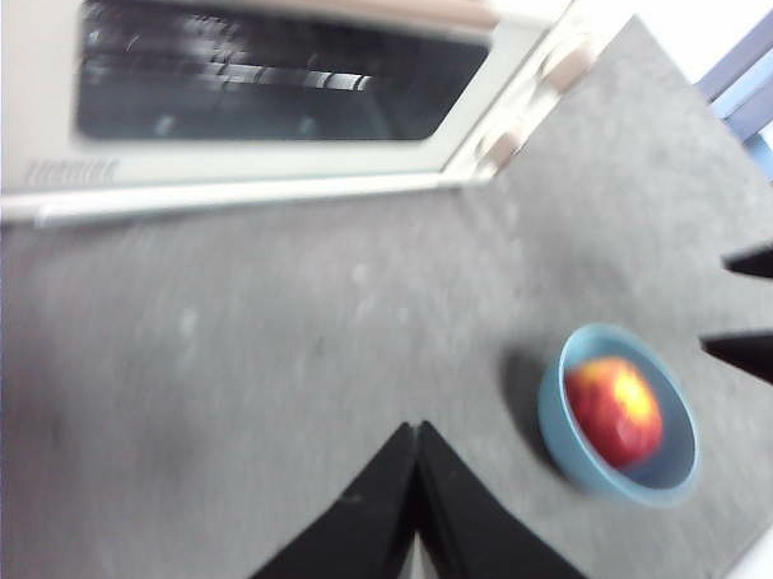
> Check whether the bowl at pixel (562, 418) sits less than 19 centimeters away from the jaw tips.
Nope.
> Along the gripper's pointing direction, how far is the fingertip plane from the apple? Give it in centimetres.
22.8 centimeters.
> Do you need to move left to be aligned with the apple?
Nope.
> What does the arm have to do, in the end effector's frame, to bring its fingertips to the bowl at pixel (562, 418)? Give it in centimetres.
Right by 9.4 centimeters, then down by 13.5 centimeters, then forward by 22.2 centimeters.
